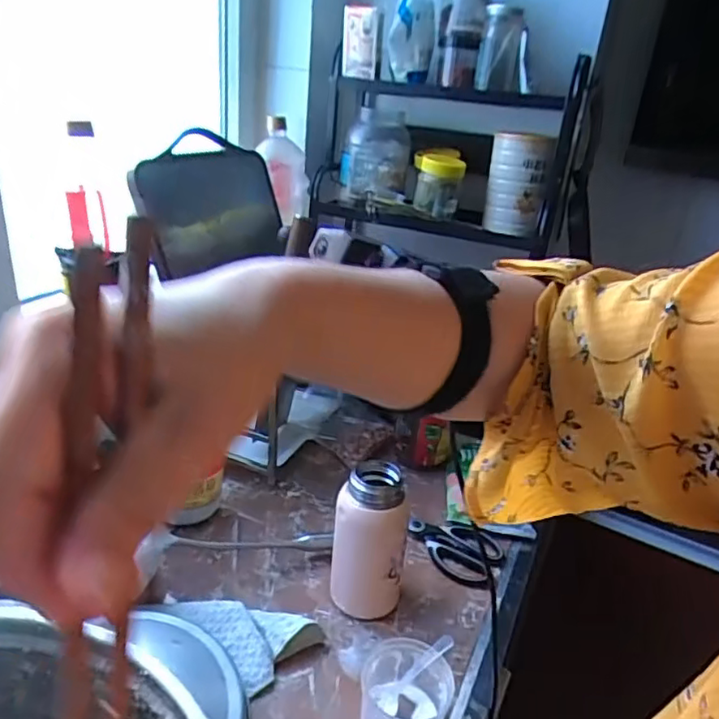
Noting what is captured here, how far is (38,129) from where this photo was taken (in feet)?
4.971

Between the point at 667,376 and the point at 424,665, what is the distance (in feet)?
1.350

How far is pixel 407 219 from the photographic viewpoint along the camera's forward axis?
0.925m

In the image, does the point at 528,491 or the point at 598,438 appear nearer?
the point at 598,438

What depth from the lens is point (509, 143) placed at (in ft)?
2.930

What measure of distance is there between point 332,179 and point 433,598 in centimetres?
74.2

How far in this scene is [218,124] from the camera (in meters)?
1.263

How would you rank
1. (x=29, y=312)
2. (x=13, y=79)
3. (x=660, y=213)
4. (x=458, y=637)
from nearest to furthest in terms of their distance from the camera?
(x=458, y=637), (x=29, y=312), (x=660, y=213), (x=13, y=79)

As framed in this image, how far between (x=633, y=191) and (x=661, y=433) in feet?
3.142

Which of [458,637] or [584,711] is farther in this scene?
[584,711]

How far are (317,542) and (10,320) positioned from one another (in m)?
0.459

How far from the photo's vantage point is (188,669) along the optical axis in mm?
541

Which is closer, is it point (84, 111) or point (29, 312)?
point (29, 312)

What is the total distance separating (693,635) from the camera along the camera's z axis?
1285mm

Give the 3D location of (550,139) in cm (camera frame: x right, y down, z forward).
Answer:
(29.4, -33.8, 90.5)

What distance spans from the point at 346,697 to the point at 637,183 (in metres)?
0.969

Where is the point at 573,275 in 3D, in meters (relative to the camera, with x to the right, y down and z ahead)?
(0.112, -0.044, 0.309)

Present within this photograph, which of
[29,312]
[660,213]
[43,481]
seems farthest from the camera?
[660,213]

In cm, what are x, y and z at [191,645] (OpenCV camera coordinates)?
(-16.1, 27.4, 56.4)

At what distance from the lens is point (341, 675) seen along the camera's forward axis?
58.8 cm

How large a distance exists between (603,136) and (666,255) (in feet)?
1.031

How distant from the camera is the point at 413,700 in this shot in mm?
555

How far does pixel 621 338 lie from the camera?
271mm
